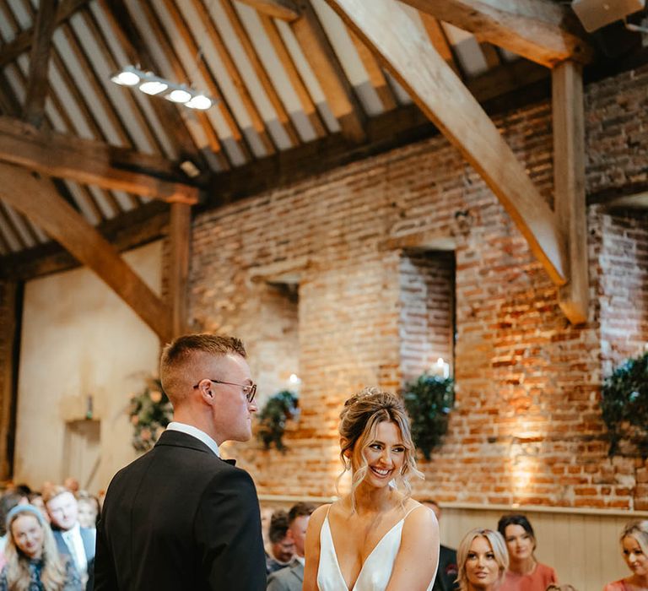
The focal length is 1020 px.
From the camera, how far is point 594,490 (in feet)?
22.8

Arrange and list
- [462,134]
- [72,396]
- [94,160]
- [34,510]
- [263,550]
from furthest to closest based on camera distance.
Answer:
[72,396], [94,160], [462,134], [34,510], [263,550]

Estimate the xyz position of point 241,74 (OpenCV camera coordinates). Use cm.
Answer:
(-78, -209, 967)

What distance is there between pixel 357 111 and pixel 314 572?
21.8ft

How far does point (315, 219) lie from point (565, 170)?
3004 millimetres

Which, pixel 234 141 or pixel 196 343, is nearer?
pixel 196 343

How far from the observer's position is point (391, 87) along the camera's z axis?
28.5 ft

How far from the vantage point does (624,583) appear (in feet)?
16.2

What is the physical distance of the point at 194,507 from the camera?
2.14m

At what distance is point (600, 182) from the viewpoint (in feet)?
23.6

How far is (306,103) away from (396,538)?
7.08 m

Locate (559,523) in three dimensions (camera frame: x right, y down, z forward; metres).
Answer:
(1.63, 1.58, 7.05)

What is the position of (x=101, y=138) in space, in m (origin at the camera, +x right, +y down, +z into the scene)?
(-2.49, -1.76, 11.43)

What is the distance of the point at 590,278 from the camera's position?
717 cm

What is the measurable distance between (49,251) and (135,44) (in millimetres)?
4200

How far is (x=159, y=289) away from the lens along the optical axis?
11398 mm

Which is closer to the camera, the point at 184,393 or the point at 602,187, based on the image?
the point at 184,393

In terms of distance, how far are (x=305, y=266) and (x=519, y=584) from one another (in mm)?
4552

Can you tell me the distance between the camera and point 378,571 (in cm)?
265

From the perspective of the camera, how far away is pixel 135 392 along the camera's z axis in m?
11.3

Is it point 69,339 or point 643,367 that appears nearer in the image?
point 643,367

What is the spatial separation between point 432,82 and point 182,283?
196 inches

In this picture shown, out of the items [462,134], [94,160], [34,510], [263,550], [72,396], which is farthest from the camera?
[72,396]
